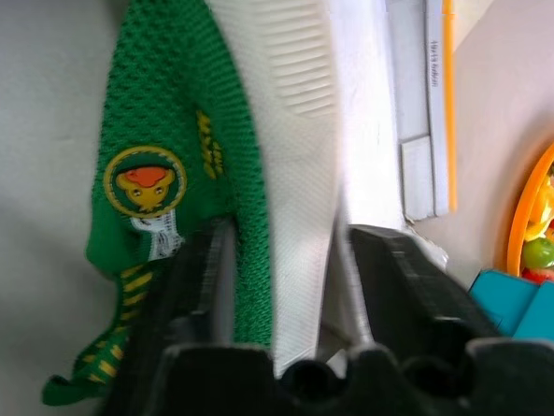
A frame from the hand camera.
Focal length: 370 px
* **the green shoe at (159, 130) range from camera:** 97 mm
* **camera range to the point at (126, 306):** 116 mm
* **range the point at (234, 123) to the green shoe at (159, 130):** 22 mm
* **range to the point at (206, 126):** 97 mm
* **direct distance the point at (149, 46)–the point at (126, 306):** 78 mm
* **farther from lens, the point at (522, 230) or the point at (21, 175):** The point at (522, 230)
* **lens-to-point at (234, 123) distance:** 89 mm
